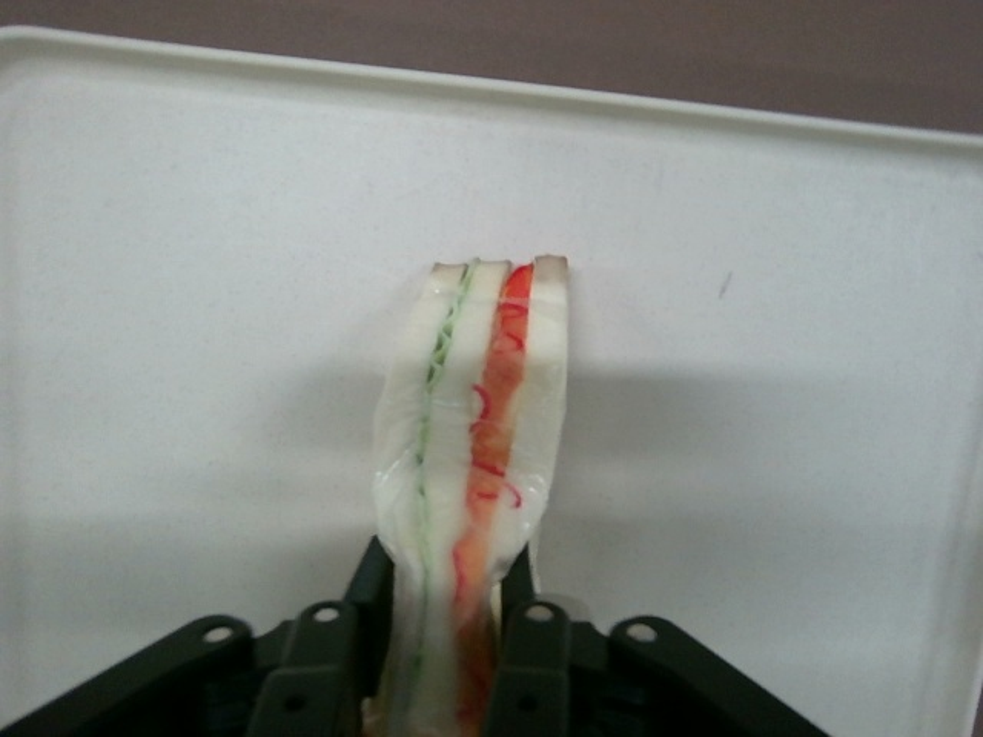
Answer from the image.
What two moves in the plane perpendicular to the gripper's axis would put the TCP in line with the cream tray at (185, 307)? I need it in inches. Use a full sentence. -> Aligning the claw with the cream tray at (185, 307) in the tool frame takes 3.7in to the left and 2.7in up.
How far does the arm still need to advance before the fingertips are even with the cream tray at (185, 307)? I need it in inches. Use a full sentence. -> The approach depth from the fingertips to the cream tray at (185, 307) is about 2.0in.
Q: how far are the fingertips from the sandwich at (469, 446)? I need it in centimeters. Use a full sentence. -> Distance from the claw tips to the sandwich at (469, 446) is estimated at 4.0cm.
